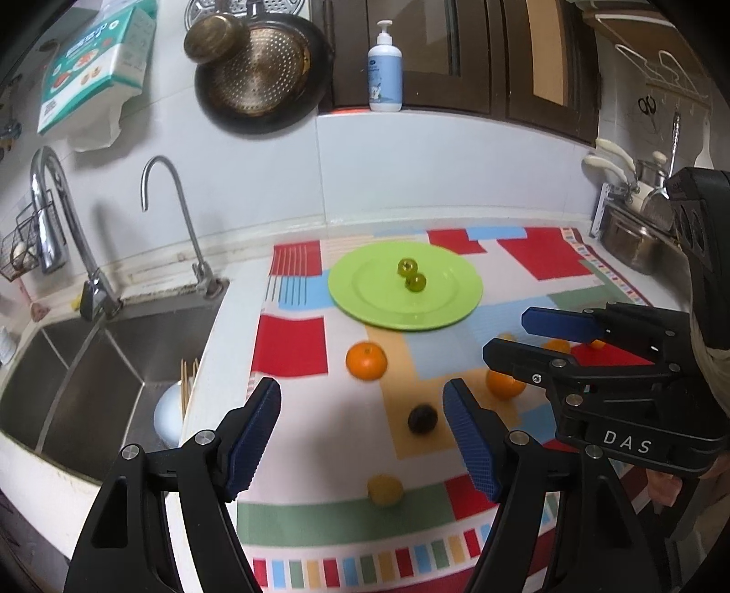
Prompt: Measure how far the dark fruit at (422, 418) and the green plate at (365, 292) are from each other.
1: 208 millimeters 2: 136 millimeters
Response: 1

Prompt: Which is farther out, the tangerine at (366, 361) or the yellow fruit at (386, 489)?
1: the yellow fruit 2: the tangerine
Response: 2

Prompt: Depth reading at the dark fruit at (422, 418)?
1: 108 millimeters 2: 154 millimeters 3: 219 millimeters
Response: 3

Prompt: Which sits closer to the camera, the spot at (444, 501) or the spot at (430, 224), in this frame?
1: the spot at (444, 501) 2: the spot at (430, 224)
Response: 1

Prompt: Depth reading at the pump bottle at (384, 69)?
1: 155 millimeters 2: 337 millimeters 3: 730 millimeters 4: 1583 millimeters
Response: 2

